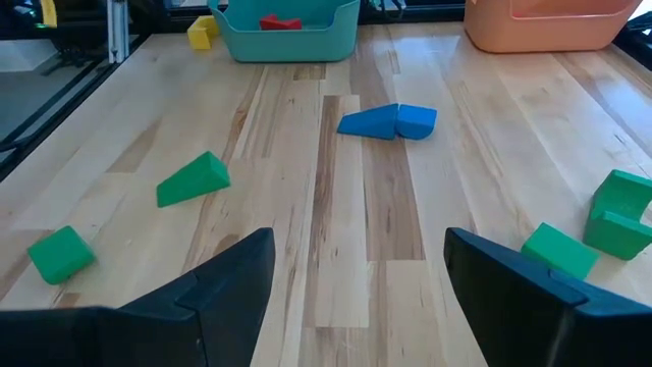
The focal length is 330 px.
<question>If the arm must grab whichever item is horizontally nearer the right edge of the image, which does it take, the blue block at pixel (415,117) or the small green block at pixel (59,254)?</question>
<answer>The blue block.</answer>
<question>To push the blue block at pixel (415,117) away from the gripper, which side of it should your hand go on, right or left, as seen from the camera?</question>
<answer>Left.</answer>
<question>Suppose the wrist-camera picture is spun 180 degrees. Of the blue block at pixel (415,117) or the small green block at pixel (59,254), which ends up closer to the image's bottom?</question>
<answer>The blue block.</answer>
<question>In a top-to-bottom list of what's in the photo, would the small green block at pixel (59,254) be placed after the blue block at pixel (415,117)?</question>
<answer>Yes.</answer>
